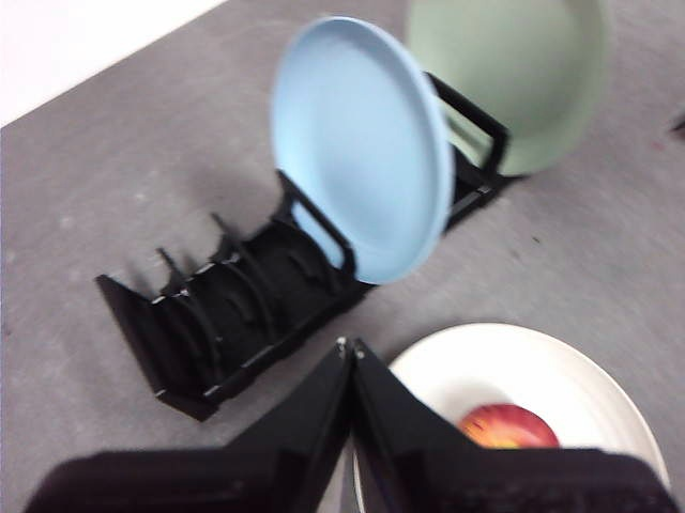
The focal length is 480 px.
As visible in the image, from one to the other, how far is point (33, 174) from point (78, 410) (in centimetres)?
29.9

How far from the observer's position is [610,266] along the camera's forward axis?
41.2 centimetres

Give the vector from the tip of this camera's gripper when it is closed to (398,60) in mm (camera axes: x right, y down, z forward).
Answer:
(30, -156, 189)

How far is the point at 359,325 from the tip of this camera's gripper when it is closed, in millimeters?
295

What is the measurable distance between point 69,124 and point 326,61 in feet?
1.272

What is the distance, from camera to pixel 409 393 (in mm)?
98

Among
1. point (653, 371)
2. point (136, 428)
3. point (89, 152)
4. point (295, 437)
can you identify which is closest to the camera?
point (295, 437)

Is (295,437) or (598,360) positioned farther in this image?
(598,360)

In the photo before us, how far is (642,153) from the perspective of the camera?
0.462 meters

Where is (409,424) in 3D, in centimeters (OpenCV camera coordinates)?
(1.0, 2.9, 8.5)

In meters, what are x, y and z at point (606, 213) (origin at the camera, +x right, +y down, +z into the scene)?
(0.228, -0.040, 0.437)

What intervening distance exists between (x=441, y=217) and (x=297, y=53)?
0.574 feet

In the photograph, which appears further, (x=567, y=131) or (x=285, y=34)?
(x=285, y=34)

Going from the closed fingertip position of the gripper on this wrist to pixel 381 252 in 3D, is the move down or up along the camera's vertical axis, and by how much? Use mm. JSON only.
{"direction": "up", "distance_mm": 33}

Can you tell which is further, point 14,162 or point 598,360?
point 14,162

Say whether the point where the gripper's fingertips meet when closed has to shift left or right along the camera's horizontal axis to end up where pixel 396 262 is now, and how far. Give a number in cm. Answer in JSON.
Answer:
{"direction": "right", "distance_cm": 3.5}

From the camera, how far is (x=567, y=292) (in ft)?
1.331

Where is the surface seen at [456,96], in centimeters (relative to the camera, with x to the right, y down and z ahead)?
(9.7, -14.8, 44.8)

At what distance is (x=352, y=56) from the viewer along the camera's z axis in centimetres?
35.8

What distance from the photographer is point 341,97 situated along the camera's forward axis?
386 millimetres

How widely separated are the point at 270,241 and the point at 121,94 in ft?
1.049

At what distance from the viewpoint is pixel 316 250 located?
42.9 cm

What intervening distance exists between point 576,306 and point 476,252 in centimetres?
9.1

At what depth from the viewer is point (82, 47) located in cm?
59.6

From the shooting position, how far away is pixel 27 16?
1.768 ft

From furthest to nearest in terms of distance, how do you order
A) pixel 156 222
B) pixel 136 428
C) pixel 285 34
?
pixel 285 34, pixel 156 222, pixel 136 428

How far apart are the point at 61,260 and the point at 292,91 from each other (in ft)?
0.967
